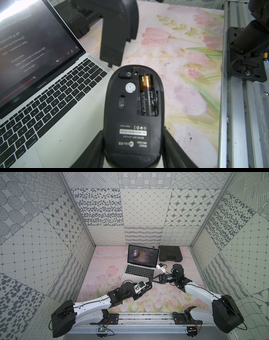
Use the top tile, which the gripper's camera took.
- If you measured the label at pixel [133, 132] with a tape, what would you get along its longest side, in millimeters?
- About 27 mm
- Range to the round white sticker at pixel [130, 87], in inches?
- About 3.7 in
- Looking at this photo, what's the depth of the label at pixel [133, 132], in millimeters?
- About 79 mm
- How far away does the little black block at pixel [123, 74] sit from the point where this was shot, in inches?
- About 3.9 in
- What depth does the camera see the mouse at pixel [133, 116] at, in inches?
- About 3.3 in
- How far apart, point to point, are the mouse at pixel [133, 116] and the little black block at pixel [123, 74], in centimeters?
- About 4.0 cm
